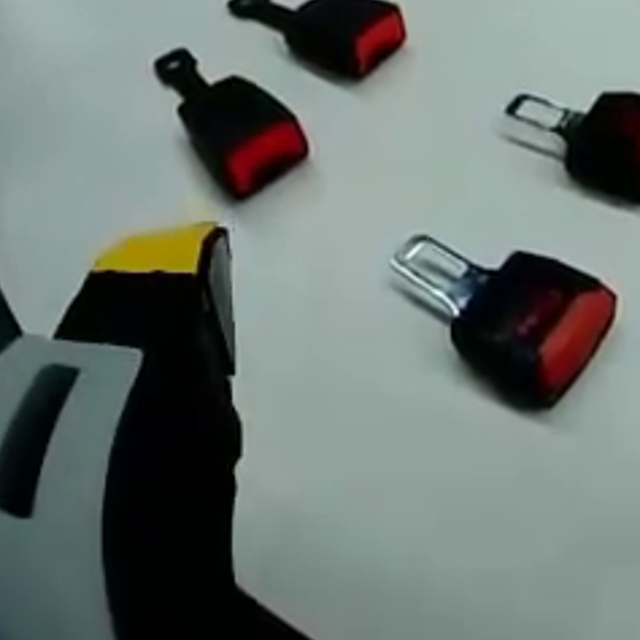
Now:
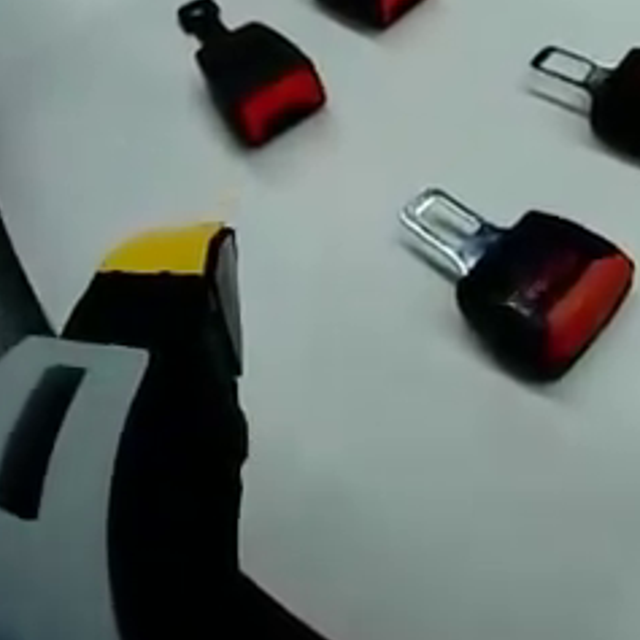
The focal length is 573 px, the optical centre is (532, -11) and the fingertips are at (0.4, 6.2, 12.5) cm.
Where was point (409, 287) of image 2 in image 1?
[402, 329]
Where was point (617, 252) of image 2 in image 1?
[600, 287]
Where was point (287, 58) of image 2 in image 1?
[268, 110]
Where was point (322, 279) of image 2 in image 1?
[316, 322]
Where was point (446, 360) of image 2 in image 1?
[440, 396]
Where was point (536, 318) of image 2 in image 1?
[528, 351]
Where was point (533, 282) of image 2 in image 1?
[524, 317]
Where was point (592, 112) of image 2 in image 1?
[566, 155]
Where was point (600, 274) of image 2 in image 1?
[586, 307]
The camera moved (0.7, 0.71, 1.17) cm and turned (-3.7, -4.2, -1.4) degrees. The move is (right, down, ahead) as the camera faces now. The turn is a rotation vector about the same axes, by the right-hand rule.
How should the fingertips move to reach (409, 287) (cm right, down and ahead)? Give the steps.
In image 1: (402, 329)
Lens distortion: too large to triangulate
Depth by eye ~ 19.6 cm
Right of the camera ~ -4.7 cm
Down from the camera ~ 11.5 cm
From the fingertips = (right, down, depth) - fingertips = (-4.7, 11.5, 19.6) - (0.4, 6.2, 12.5) = (-5.1, 5.3, 7.1) cm
If I closed now, would that point be between the fingertips? no
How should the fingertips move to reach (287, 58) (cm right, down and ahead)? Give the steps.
In image 1: (268, 110)
Lens distortion: too large to triangulate
Depth by eye ~ 26.6 cm
Right of the camera ~ -12.2 cm
Down from the camera ~ 3.4 cm
From the fingertips = (right, down, depth) - fingertips = (-12.2, 3.4, 26.6) - (0.4, 6.2, 12.5) = (-12.6, -2.8, 14.1) cm
If I closed now, would that point be between the fingertips? no
